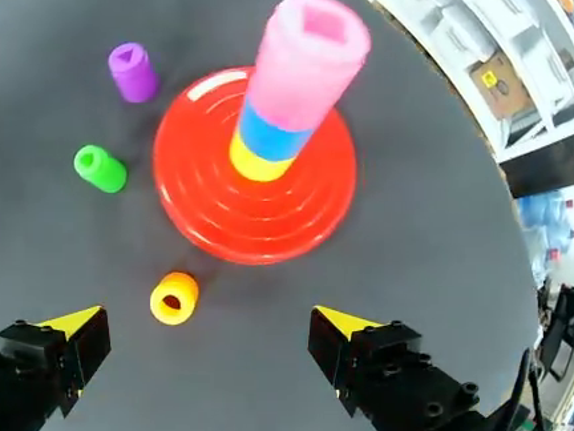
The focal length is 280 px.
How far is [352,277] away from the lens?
24.4 centimetres

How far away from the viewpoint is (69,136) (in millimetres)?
195

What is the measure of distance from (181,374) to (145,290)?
0.261ft

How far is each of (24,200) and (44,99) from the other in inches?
4.35

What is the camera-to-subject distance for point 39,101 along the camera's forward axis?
187 millimetres

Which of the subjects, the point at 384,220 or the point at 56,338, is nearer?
the point at 56,338

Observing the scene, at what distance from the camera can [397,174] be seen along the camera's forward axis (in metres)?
0.269

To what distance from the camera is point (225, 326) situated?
212mm

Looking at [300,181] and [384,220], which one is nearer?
[300,181]

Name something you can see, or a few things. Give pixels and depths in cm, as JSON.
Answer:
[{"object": "purple cylinder", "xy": [130, 72], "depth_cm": 17.2}, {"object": "pink cylinder", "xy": [308, 49], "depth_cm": 7.7}]

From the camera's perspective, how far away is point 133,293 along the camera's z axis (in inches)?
7.78

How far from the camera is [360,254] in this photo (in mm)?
248

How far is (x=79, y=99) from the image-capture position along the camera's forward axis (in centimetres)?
20.0

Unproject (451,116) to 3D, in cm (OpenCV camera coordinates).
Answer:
(22.0, -12.2, 30.4)

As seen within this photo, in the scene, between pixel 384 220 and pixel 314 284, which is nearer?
pixel 314 284

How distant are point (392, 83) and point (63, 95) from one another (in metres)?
0.358

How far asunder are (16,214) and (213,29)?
277mm

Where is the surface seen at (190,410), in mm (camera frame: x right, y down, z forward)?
(-74, 174, 194)
